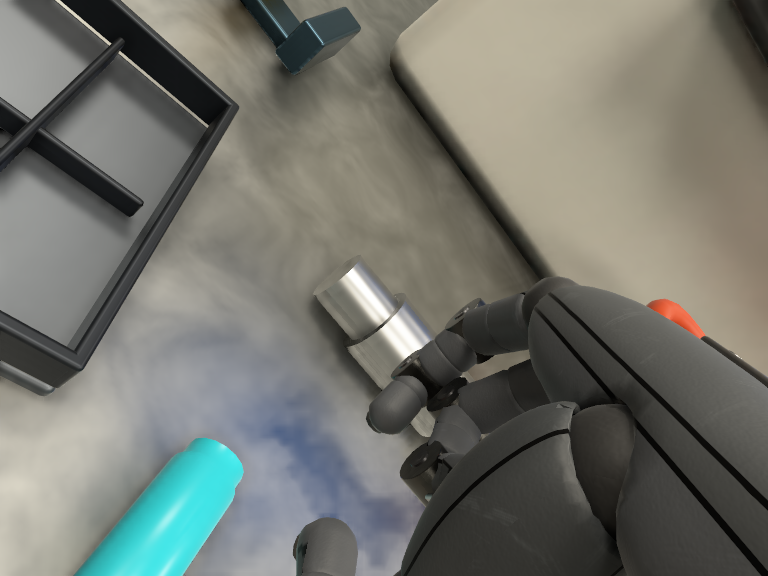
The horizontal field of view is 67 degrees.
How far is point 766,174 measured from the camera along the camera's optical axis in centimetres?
48.0

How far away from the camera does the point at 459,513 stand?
0.263ft

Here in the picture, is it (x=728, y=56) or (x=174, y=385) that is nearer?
(x=174, y=385)

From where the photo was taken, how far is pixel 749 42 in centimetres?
43.8

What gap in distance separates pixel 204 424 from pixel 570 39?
41.7 cm

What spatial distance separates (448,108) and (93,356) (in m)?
0.41

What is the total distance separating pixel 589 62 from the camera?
0.48 meters

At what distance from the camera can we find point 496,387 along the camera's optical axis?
0.459 feet

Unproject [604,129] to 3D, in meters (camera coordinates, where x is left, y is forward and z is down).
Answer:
(-0.193, 0.504, -0.139)

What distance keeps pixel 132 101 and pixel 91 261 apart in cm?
10.1

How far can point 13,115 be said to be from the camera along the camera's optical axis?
0.23m

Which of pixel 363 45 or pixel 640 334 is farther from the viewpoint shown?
pixel 363 45

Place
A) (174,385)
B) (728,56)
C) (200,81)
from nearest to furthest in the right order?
(174,385) → (200,81) → (728,56)

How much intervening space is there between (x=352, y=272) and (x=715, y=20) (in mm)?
353

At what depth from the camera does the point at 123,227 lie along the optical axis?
26.2cm

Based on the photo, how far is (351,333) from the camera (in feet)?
1.09

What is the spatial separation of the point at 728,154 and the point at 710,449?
1.657 feet

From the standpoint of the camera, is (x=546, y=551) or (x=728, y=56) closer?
(x=546, y=551)

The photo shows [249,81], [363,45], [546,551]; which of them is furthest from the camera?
[363,45]

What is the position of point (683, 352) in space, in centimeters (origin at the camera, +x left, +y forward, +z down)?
(-4.2, 8.1, 0.9)

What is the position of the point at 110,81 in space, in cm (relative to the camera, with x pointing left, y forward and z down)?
(13.9, 29.1, -10.5)

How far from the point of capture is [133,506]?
207 millimetres
